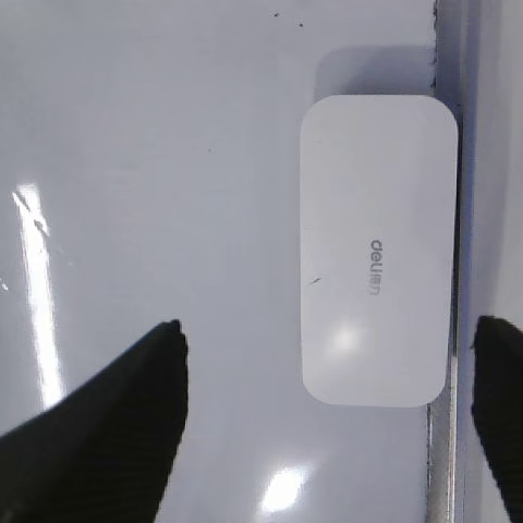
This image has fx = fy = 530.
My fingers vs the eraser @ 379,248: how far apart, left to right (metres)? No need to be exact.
right: 0.02
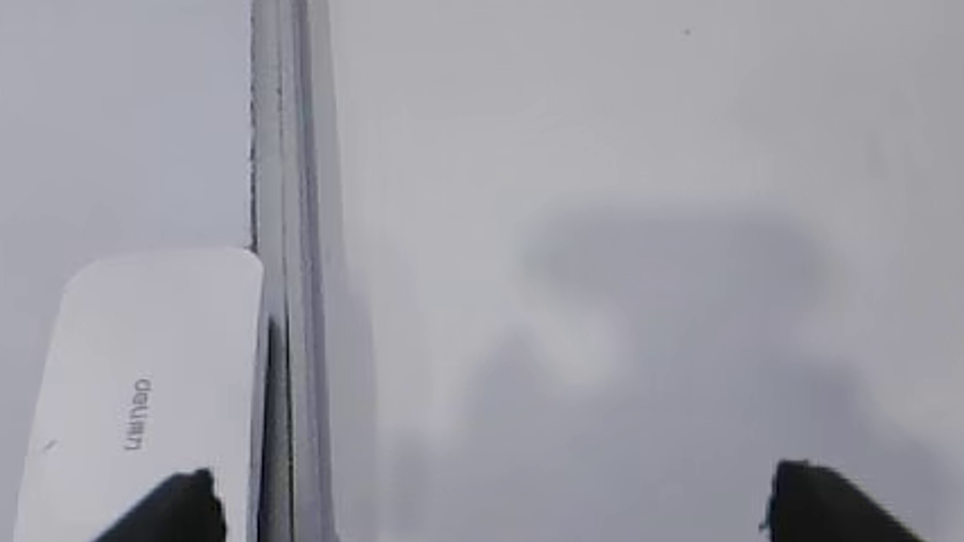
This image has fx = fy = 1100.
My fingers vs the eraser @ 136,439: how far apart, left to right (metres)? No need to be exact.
left: 0.10
